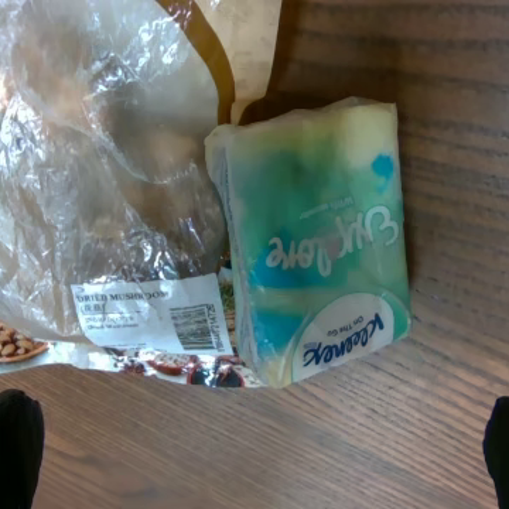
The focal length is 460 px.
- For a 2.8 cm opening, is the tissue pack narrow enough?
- No
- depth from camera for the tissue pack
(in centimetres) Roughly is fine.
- About 12 cm
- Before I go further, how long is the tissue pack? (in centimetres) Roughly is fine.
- About 7 cm
